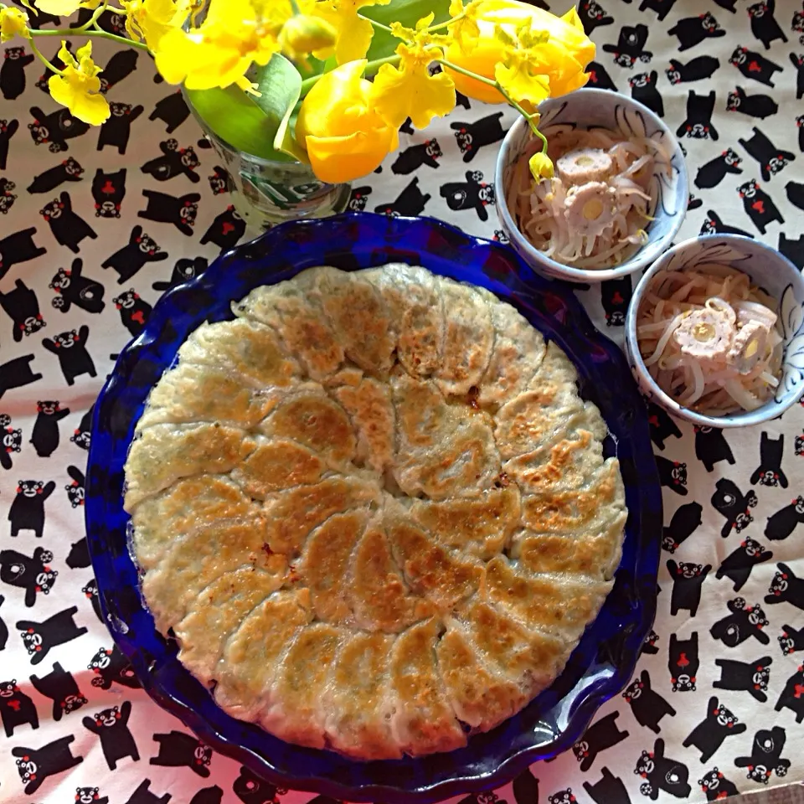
What distance is the small white bowl with blue pattern located at (630, 129) from the camera at (centimetres)? Number only.
Answer: 67.3
Give me the range from the camera to the yellow tulip located at (343, 126). [centimetres] Number only.
Answer: 49.7
I need to know: is the point at (439, 296) over 200 centimetres from the camera? Reply YES or NO.
Answer: NO
Estimate how far from the lens the point at (704, 57) is. [centimetres] Number only.
Answer: 73.8
Distance of the point at (253, 341) from the lens (centimetres)? Number only.
Answer: 61.9
